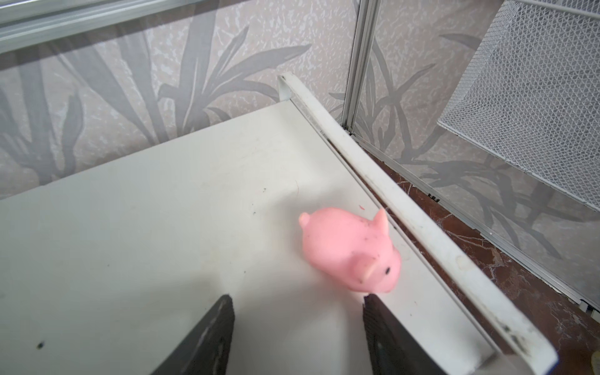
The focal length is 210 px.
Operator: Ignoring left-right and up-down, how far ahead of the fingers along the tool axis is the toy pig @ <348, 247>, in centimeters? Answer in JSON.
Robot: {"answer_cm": 0.7}
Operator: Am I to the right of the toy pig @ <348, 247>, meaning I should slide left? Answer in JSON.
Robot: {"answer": false}
